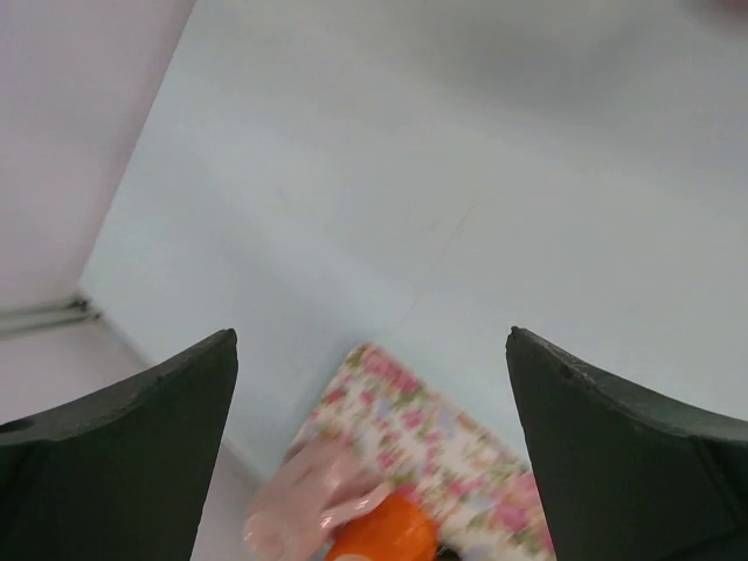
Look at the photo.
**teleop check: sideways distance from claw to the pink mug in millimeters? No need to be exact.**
50 left

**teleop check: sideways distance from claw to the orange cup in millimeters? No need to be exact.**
18 right

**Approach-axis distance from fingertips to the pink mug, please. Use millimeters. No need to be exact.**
37

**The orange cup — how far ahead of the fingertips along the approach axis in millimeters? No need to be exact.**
7

